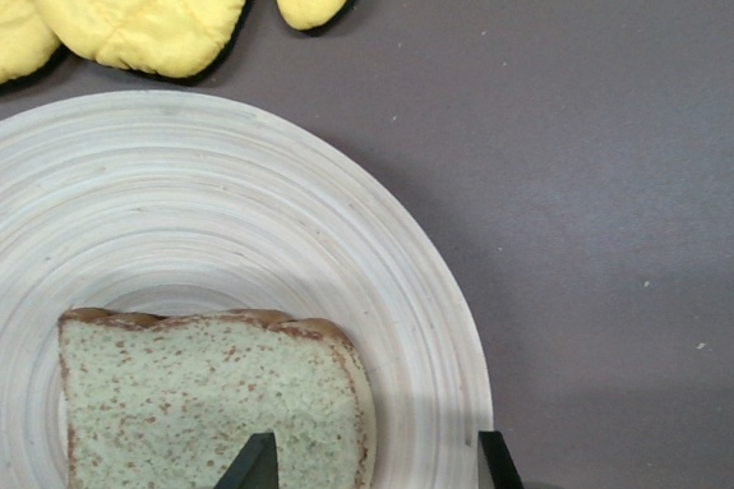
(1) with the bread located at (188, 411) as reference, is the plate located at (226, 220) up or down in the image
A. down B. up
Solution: B. up
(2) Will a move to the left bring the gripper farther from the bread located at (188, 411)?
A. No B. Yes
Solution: A. No
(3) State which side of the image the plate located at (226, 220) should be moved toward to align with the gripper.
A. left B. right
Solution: B. right
